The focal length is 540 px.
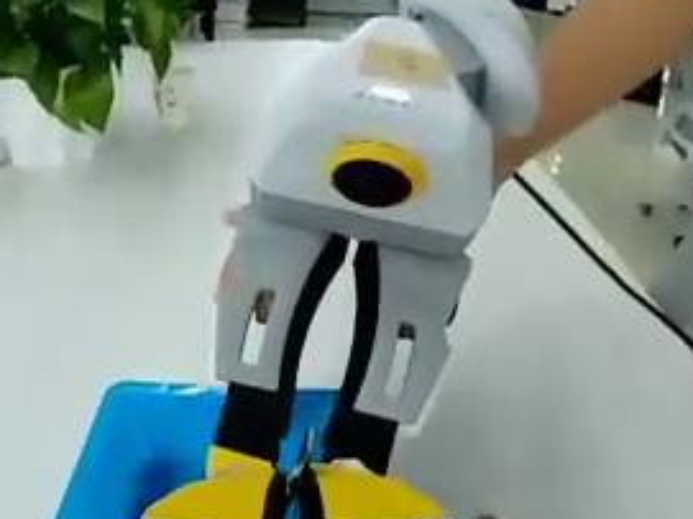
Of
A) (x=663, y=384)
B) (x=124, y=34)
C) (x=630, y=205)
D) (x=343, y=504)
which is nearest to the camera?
(x=343, y=504)

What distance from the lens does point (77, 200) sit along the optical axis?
1.693 feet

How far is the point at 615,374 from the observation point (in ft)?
1.06

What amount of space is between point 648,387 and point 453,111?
27.1 centimetres

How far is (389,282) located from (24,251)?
379mm

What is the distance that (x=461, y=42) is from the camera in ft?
0.51

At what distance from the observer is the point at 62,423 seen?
261 mm

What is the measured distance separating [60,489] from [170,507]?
0.610ft

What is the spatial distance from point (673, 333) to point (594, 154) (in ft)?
10.48

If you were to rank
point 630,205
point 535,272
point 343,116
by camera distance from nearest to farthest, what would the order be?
point 343,116 < point 535,272 < point 630,205

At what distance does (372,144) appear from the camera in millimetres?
141

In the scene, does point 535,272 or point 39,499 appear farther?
point 535,272

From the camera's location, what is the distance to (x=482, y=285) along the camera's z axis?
414mm

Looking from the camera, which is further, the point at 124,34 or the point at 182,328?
the point at 124,34

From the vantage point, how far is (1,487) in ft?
0.70

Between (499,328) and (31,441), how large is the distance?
0.30 metres

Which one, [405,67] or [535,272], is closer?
[405,67]

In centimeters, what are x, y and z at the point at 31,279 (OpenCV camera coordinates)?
(-25.0, 2.0, 37.9)

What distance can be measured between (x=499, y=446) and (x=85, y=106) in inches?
19.72

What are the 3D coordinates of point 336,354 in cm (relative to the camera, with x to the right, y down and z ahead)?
(-0.6, 6.0, 33.7)

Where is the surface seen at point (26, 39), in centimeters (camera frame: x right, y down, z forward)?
(-31.8, -22.0, 44.0)

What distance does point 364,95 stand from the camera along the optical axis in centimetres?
13.7

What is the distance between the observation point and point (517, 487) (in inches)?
9.76
